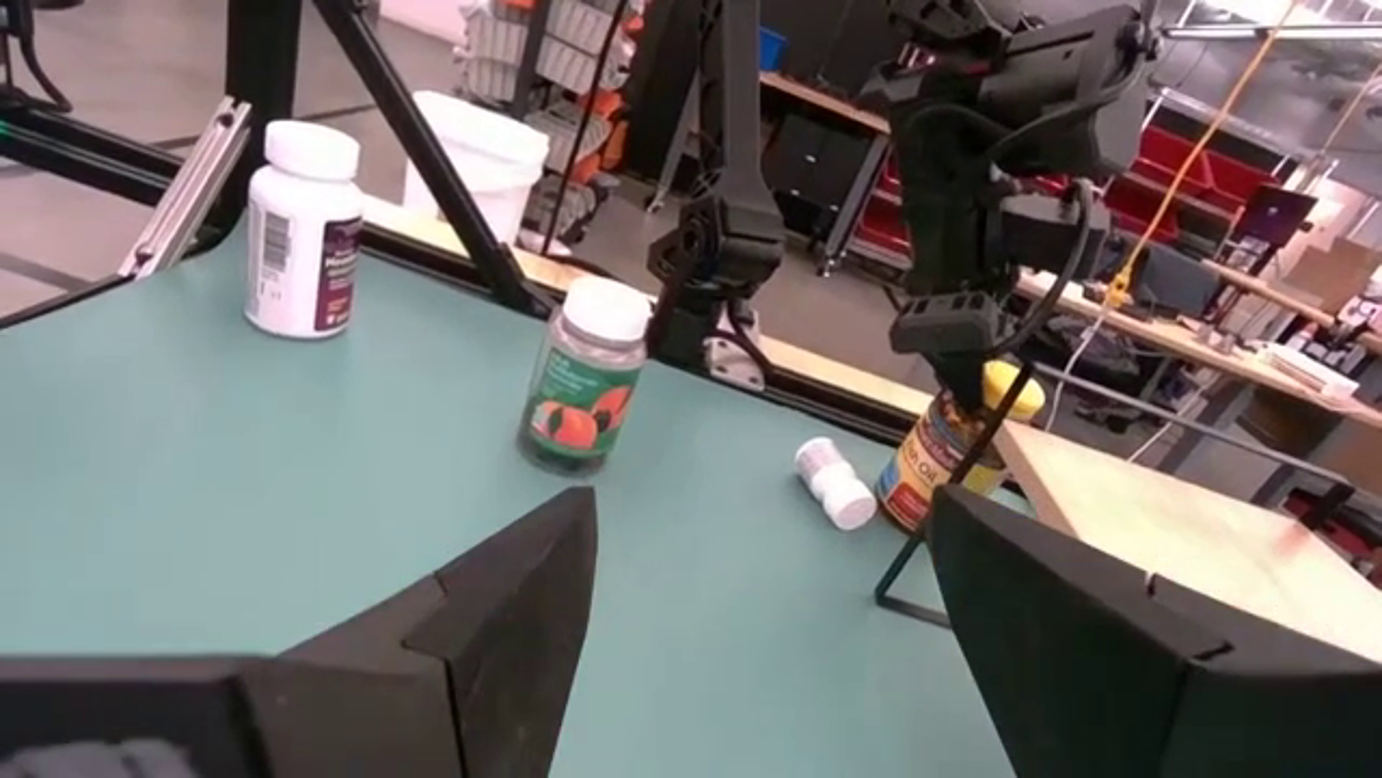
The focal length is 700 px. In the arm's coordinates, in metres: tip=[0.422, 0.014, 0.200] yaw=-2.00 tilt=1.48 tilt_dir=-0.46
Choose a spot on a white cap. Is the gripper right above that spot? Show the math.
White cap: pixel (309, 150)
Where the gripper would land: below the image
Error right in the image ≈ -0.232 m
Error up in the image ≈ 0.350 m
Image right, in the arm's axes = (cos(yaw), sin(yaw)) = (cos(-2.00), sin(-2.00)) = (-0.416, -0.909)
Image up, in the arm's axes = (-sin(yaw), cos(yaw)) = (0.909, -0.416)
Move = error right · image right + error up · image up = -0.232 · (-0.416, -0.909) + 0.350 · (0.909, -0.416) = (0.415, 0.065) m
New position = tip + move = (0.422, 0.014) + (0.415, 0.065) = (0.837, 0.079) m
Distance to move = √(0.415² + 0.065²) = 0.420 m
Lined up (within 0.02 m)? 0.420 ≥ 0.02, so no
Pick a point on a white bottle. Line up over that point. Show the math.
White bottle: pixel (305, 193)
Where the gripper would land: below the image
Error right in the image ≈ -0.228 m
Error up in the image ≈ 0.343 m
Image right, in the arm's axes = (cos(yaw), sin(yaw)) = (cos(-2.00), sin(-2.00)) = (-0.416, -0.909)
Image up, in the arm's axes = (-sin(yaw), cos(yaw)) = (0.909, -0.416)
Move = error right · image right + error up · image up = -0.228 · (-0.416, -0.909) + 0.343 · (0.909, -0.416) = (0.407, 0.065) m
New position = tip + move = (0.422, 0.014) + (0.407, 0.065) = (0.829, 0.079) m
Distance to move = √(0.407² + 0.065²) = 0.412 m
Lined up before the move (within 0.02 m)? 0.412 ≥ 0.02, so no
